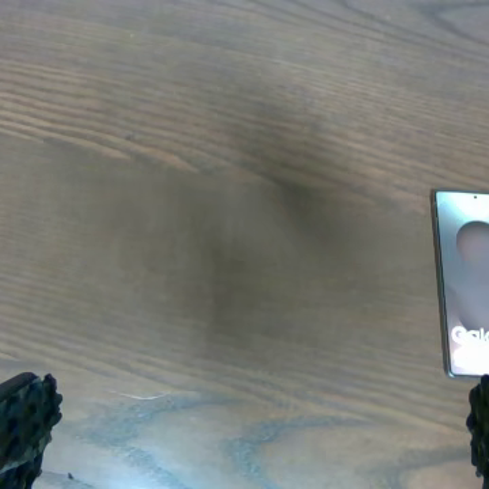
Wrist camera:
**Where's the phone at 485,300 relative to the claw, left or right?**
right

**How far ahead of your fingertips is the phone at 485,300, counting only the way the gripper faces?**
24.5 cm

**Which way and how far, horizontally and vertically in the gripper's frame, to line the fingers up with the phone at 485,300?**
right by 18.9 cm; down by 13.5 cm

